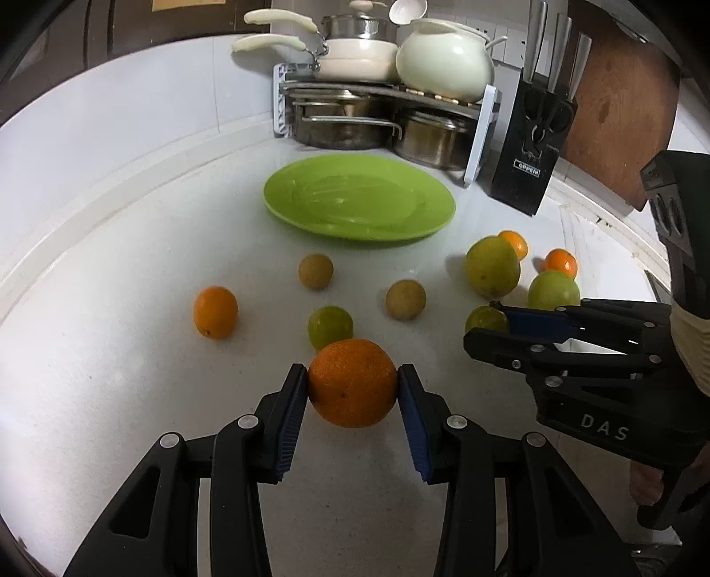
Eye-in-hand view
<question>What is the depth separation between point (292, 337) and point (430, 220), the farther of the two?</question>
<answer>3.2 in</answer>
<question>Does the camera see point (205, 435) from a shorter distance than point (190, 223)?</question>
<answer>Yes</answer>
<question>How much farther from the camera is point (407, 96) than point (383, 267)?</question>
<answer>3.2 in</answer>
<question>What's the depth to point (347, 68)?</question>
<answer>13.1 in</answer>
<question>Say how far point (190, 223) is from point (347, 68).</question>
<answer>13.9 in</answer>
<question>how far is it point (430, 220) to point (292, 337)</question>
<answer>7.0 in</answer>
